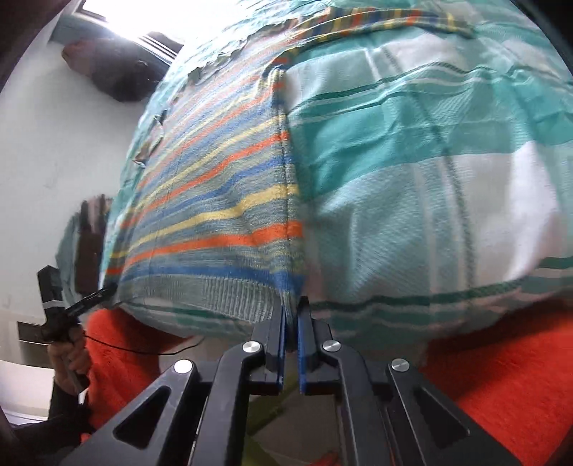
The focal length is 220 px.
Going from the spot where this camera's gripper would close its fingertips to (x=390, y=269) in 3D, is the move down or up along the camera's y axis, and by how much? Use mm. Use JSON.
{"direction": "up", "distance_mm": 23}

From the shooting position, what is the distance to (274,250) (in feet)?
0.458

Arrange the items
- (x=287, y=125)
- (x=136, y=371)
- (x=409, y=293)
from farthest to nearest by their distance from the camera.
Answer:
(x=136, y=371)
(x=287, y=125)
(x=409, y=293)

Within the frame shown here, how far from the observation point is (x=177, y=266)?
203 millimetres

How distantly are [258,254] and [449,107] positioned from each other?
0.548 feet

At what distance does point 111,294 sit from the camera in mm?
307

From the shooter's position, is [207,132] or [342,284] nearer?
[342,284]

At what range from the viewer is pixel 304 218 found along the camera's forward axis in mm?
146

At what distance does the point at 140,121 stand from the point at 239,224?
89.3 cm

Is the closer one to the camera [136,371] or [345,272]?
[345,272]

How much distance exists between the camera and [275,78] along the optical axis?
0.620ft

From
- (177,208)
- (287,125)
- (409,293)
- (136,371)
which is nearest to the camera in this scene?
(409,293)

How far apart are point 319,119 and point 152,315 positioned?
316mm

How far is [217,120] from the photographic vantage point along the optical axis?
24.0 centimetres

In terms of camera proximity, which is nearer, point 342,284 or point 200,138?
point 342,284

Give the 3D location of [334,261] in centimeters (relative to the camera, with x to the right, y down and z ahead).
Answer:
(2.7, 0.9, 13.1)

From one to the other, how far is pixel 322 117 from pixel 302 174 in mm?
52

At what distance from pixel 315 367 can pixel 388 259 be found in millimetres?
74

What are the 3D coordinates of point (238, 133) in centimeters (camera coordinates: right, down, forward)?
(-5.3, -11.6, 20.0)

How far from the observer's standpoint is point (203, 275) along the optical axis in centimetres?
18.0

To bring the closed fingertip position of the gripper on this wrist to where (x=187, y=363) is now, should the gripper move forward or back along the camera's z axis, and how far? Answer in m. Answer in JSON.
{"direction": "back", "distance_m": 0.062}

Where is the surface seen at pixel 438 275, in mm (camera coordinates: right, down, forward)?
(86, 17, 106)

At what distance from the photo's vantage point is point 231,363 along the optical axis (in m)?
0.069

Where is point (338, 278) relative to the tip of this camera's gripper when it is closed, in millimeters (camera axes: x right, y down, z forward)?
(28, -17, 0)

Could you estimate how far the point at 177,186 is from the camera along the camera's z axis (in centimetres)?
24.7

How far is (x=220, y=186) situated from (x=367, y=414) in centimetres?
20.0

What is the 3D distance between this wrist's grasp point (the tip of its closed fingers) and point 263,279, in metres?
0.030
